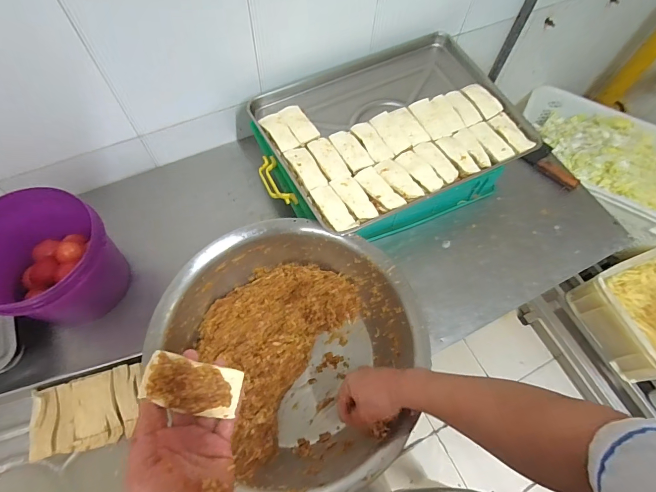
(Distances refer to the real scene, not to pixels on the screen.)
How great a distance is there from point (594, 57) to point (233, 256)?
1.70 meters

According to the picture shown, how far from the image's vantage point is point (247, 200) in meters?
0.91

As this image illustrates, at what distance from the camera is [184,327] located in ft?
2.25

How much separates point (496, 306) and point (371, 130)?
1.577 feet

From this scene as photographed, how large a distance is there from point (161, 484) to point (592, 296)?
161.8cm

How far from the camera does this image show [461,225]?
0.92 meters

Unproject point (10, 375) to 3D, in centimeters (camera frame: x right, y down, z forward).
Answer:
(-64.0, 26.0, 74.8)

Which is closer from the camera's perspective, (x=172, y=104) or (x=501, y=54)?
(x=172, y=104)

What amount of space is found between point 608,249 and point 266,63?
991 mm

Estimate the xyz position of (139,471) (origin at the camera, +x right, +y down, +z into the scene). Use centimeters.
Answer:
(-17.2, 20.6, 33.8)

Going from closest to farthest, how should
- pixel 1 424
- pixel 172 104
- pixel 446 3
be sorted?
pixel 1 424, pixel 172 104, pixel 446 3

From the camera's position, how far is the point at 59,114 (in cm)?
76.2

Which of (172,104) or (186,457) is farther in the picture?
(172,104)

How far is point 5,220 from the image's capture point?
2.243 ft

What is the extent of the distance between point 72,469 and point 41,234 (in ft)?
1.46

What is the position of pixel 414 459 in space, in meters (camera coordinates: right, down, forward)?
(0.309, 0.756, 1.315)

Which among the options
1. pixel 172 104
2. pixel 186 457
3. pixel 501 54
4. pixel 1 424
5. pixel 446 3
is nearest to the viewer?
pixel 186 457

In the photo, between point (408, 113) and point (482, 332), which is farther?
point (482, 332)

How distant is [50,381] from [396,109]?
914mm

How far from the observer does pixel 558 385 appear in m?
1.50

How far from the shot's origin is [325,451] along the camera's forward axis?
0.65m

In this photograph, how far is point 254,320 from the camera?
2.325ft

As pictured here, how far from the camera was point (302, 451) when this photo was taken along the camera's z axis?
664 millimetres
